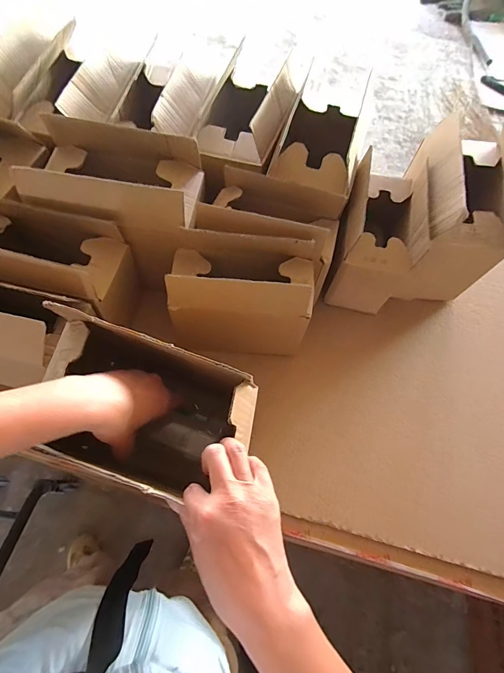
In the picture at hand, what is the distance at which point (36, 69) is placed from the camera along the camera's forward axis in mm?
546

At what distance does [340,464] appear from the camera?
0.531 meters

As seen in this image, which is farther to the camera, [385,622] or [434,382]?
[385,622]

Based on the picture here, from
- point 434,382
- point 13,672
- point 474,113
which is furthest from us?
point 474,113

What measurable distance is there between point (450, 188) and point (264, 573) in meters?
0.535

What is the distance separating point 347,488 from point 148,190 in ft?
1.612

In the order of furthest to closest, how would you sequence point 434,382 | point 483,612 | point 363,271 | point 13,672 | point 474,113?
1. point 474,113
2. point 483,612
3. point 434,382
4. point 363,271
5. point 13,672

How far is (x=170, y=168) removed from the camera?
51.7cm

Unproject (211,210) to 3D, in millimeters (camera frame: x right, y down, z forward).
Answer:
(-58, -181, 505)

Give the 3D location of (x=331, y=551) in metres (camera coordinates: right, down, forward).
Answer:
(0.108, 0.292, 0.477)

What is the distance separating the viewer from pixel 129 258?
530 millimetres

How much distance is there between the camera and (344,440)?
0.549 m

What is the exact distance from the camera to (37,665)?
12.91 inches

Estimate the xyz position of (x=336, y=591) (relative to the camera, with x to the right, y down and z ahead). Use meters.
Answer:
(0.269, 0.810, 1.117)

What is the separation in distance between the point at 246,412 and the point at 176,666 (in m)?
0.266

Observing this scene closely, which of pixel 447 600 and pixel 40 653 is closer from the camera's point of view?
pixel 40 653

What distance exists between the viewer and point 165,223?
47.0 centimetres

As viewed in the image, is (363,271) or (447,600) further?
(447,600)

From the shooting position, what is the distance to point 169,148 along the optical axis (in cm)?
50.7

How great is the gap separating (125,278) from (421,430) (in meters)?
0.522

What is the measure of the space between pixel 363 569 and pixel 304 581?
7.95 inches

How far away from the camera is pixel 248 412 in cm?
35.7

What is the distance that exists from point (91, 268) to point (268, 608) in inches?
17.23
